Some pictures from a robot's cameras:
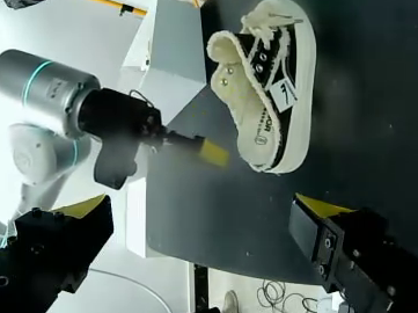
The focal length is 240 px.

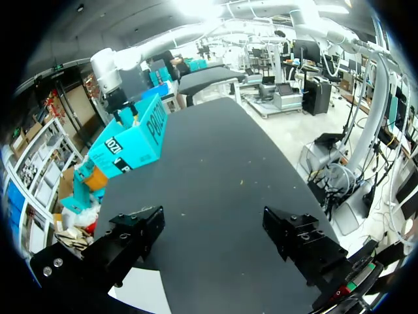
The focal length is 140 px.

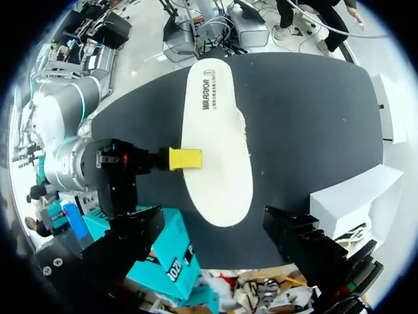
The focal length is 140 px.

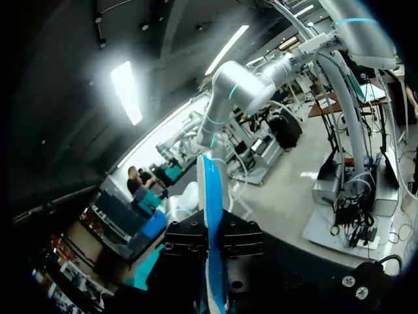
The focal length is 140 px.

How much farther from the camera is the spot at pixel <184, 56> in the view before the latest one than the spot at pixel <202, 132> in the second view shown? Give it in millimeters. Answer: 309 millimetres
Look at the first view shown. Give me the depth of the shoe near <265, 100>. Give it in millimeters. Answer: Around 262 millimetres
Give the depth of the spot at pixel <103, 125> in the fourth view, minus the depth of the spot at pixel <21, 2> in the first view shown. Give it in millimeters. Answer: 1755 millimetres
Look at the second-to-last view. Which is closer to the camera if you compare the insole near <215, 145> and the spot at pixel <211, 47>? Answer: The insole near <215, 145>
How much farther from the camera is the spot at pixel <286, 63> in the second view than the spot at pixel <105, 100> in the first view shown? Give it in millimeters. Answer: 1391 millimetres
